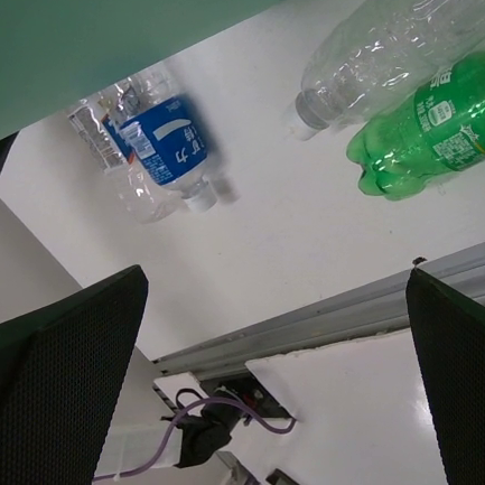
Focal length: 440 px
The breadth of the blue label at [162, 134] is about 62 mm.
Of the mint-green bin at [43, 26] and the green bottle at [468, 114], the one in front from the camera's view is the mint-green bin.
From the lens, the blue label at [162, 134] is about 412 mm away.
